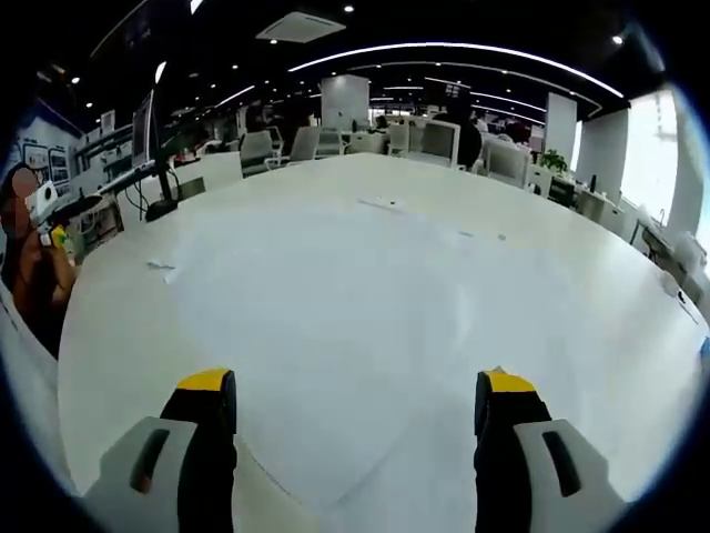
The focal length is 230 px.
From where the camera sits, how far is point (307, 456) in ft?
0.318

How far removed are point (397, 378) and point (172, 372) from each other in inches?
6.81

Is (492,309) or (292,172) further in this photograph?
(292,172)

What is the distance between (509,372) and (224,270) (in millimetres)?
296

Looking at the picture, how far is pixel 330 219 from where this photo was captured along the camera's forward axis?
1.135 feet

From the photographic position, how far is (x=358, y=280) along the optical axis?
226 millimetres

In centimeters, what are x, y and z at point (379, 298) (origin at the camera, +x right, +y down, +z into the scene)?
(2.2, 2.5, 20.6)

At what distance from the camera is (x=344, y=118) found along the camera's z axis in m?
4.776

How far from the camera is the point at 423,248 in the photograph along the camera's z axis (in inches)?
10.91

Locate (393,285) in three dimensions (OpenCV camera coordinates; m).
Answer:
(0.036, 0.015, 0.219)

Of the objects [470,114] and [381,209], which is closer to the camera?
[381,209]

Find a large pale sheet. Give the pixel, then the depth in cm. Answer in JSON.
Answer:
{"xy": [355, 334], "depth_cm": 17.2}

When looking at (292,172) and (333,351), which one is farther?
(292,172)

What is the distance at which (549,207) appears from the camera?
50.5 centimetres

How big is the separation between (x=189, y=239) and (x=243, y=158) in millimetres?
2946

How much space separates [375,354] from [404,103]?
6248mm

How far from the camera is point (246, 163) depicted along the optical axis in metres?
2.605

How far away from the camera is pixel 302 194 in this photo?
1.495ft
